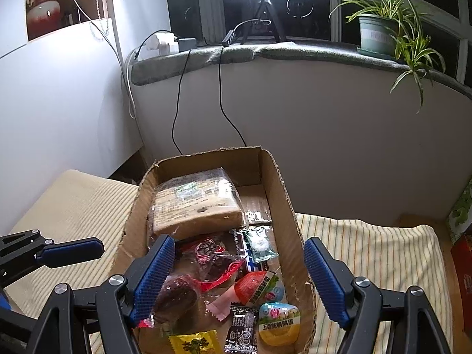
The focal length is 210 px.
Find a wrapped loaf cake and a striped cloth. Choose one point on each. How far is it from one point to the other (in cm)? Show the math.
Wrapped loaf cake: at (196, 207), depth: about 23.2 cm
Striped cloth: at (372, 251), depth: about 20.6 cm
Difference across the image: about 21.8 cm
Depth difference = 23.2 - 20.6 = 2.6 cm
Straight-line distance = sqrt(difference across the image^2 + depth difference^2) = sqrt(21.8^2 + 2.6^2) = 22.0 cm
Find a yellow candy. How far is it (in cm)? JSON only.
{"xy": [196, 343], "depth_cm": 14.2}
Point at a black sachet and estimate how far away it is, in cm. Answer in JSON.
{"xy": [241, 331], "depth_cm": 15.1}
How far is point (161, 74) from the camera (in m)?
0.523
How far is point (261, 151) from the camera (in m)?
0.288
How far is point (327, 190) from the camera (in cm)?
58.5
